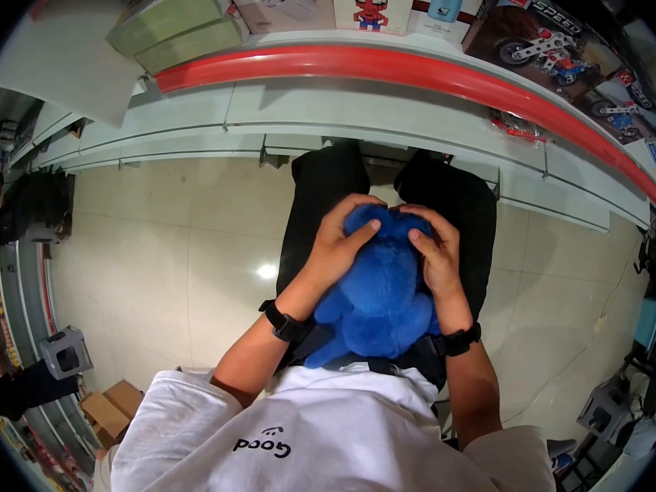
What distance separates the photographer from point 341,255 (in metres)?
0.306

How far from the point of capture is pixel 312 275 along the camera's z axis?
324 millimetres

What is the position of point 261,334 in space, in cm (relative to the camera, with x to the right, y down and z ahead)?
(-9.4, 12.4, 33.0)

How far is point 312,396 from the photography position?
31.7 cm

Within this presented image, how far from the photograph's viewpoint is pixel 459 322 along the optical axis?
1.043 ft

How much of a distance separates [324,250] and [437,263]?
0.474 ft

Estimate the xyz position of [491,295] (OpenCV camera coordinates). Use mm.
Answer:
(735, 225, 943)

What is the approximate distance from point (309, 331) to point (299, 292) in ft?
0.239

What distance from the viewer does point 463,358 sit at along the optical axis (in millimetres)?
310

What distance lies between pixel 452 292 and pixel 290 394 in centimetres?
27.8

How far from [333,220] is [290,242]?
0.126m

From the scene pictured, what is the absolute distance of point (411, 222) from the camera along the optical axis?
0.311 m

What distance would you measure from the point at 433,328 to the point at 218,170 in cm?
104.9

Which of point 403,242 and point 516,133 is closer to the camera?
point 403,242

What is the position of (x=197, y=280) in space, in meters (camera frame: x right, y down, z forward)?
(-0.625, 0.165, 1.087)

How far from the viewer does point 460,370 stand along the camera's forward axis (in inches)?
12.21

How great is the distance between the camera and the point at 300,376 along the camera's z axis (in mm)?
377

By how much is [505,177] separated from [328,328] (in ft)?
2.743

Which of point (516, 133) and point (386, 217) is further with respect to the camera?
point (516, 133)

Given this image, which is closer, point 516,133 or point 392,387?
point 392,387

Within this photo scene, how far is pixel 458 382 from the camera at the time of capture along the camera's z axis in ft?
1.010
